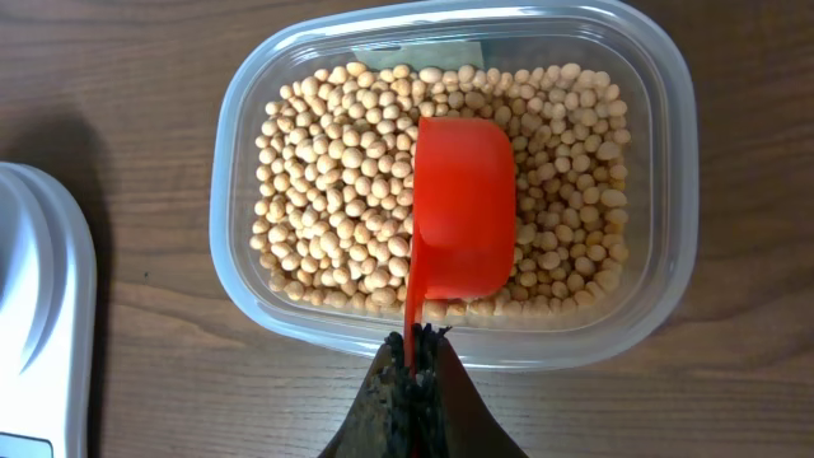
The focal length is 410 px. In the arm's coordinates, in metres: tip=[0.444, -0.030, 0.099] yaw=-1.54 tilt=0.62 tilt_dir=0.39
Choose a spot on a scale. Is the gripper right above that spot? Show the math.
Scale: at (46, 243)
Spot straight below the gripper: (458, 331)
Error right in the image ~ -0.227 m
Error up in the image ~ 0.043 m
Image right, in the arm's axes = (cos(yaw), sin(yaw)) = (cos(-1.54), sin(-1.54)) = (0.031, -1.000)
Image up, in the arm's axes = (-sin(yaw), cos(yaw)) = (1.000, 0.031)
Move = error right * image right + error up * image up = -0.227 * (0.031, -1.000) + 0.043 * (1.000, 0.031) = (0.036, 0.228) m
Target = tip + move = (0.444, -0.030) + (0.036, 0.228) = (0.480, 0.198) m
Length of the move = sqrt(0.036**2 + 0.228**2) = 0.231 m
Lined up (within 0.02 m)? 0.231 >= 0.02, so no
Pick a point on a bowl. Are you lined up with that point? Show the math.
Bowl: at (515, 36)
Spot straight below the gripper: (458, 331)
Error right in the image ~ 0.029 m
Error up in the image ~ 0.107 m
Image right, in the arm's axes = (cos(yaw), sin(yaw)) = (cos(-1.54), sin(-1.54)) = (0.031, -1.000)
Image up, in the arm's axes = (-sin(yaw), cos(yaw)) = (1.000, 0.031)
Move = error right * image right + error up * image up = 0.029 * (0.031, -1.000) + 0.107 * (1.000, 0.031) = (0.108, -0.026) m
Target = tip + move = (0.444, -0.030) + (0.108, -0.026) = (0.552, -0.056) m
Length of the move = sqrt(0.108**2 + (-0.026)**2) = 0.111 m
Lined up (within 0.02 m)? 0.111 >= 0.02, so no
